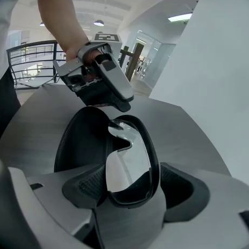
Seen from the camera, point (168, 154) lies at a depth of 6.5 inches.
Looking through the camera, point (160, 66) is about 100.5 inches away.
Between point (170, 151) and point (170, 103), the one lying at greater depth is point (170, 103).
